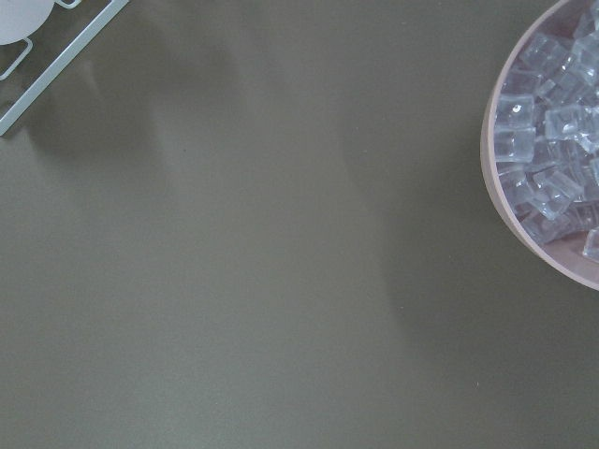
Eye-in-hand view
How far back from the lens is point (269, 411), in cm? 38.3 cm.
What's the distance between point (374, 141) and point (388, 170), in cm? 2.7 cm.
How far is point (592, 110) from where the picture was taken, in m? 0.292 m.
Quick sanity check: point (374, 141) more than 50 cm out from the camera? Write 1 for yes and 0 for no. 0
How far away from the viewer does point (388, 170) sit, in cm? 36.6 cm.
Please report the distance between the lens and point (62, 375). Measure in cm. 39.5 cm.
